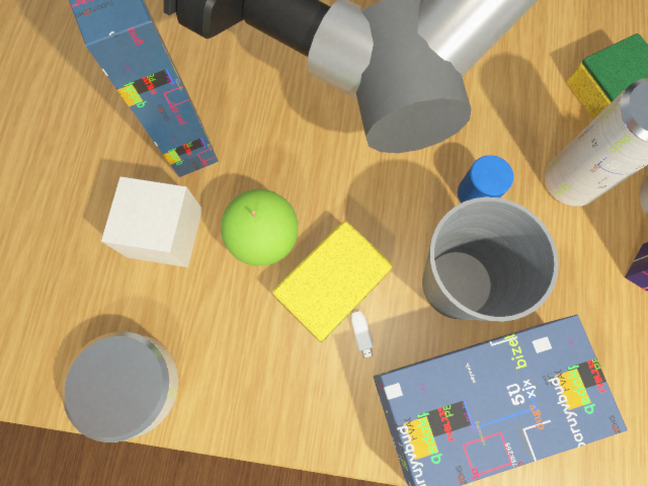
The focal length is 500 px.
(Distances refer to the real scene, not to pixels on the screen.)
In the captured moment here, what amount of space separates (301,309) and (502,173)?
0.208 m

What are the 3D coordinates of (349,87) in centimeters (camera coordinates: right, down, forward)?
(2.0, -11.8, 38.0)

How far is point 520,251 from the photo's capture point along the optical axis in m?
0.393

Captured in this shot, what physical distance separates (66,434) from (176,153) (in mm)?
1066

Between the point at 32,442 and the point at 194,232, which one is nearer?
the point at 194,232

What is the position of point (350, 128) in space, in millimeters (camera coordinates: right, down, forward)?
(26, -113, 493)

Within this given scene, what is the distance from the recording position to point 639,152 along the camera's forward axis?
1.179 feet

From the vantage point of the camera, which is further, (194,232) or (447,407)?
(194,232)

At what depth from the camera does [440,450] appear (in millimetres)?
357

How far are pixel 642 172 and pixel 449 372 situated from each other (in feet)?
0.948

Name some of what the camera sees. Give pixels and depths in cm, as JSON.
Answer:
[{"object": "cylinder", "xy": [486, 179], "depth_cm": 42.8}, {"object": "can", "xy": [119, 387], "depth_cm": 39.4}, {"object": "box", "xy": [497, 404], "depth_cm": 36.6}, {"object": "plug", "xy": [361, 334], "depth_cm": 43.2}]

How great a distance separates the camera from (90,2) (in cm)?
29.8

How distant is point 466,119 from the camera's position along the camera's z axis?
37.5 centimetres

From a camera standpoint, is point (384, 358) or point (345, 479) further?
point (345, 479)

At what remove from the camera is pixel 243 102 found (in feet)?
1.643

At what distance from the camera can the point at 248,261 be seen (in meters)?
0.420

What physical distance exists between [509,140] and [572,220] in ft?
0.316

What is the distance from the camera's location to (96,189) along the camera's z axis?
18.75 inches
